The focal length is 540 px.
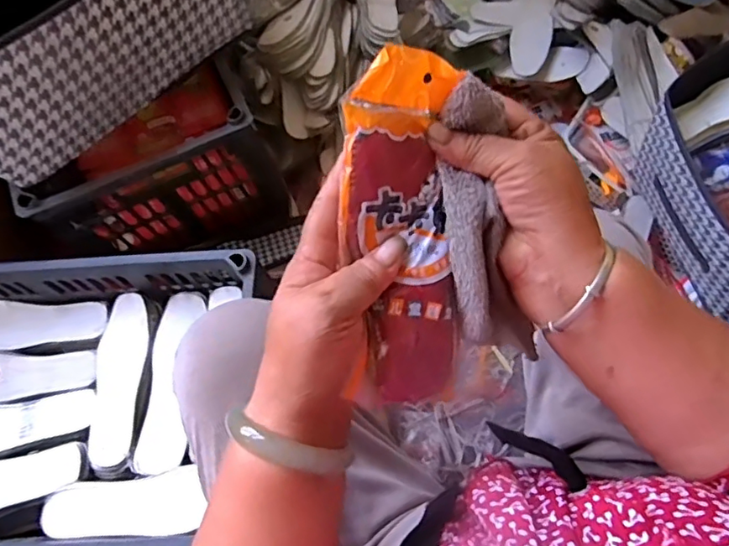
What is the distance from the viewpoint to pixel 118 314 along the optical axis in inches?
30.87

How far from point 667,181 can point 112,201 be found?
790mm

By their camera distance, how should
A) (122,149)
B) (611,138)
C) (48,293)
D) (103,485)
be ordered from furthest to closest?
(122,149) → (611,138) → (48,293) → (103,485)

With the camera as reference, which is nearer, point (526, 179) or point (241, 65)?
point (526, 179)

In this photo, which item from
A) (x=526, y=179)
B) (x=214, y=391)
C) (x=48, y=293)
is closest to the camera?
(x=526, y=179)

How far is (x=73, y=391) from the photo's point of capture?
75.8 cm

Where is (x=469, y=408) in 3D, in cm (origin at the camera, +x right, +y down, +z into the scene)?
(17.2, 22.2, 86.5)

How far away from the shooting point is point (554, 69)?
981mm

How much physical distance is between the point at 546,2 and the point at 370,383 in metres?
0.950

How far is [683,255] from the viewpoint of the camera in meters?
0.738

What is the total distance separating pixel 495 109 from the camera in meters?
0.294

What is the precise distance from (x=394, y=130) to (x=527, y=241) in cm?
9.3

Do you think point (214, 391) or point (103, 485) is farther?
point (103, 485)

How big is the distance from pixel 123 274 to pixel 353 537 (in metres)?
0.504

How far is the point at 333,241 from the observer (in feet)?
0.993

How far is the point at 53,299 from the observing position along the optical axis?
81.0 centimetres

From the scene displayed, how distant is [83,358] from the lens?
787mm

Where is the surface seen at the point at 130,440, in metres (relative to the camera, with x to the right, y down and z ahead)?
(-0.291, 0.213, 0.714)

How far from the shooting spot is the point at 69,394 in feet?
2.484

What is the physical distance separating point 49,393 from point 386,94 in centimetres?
68.7

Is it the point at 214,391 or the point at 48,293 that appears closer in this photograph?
the point at 214,391

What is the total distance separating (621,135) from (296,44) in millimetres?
565

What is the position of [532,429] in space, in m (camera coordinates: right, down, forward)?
(0.158, 0.147, 0.489)
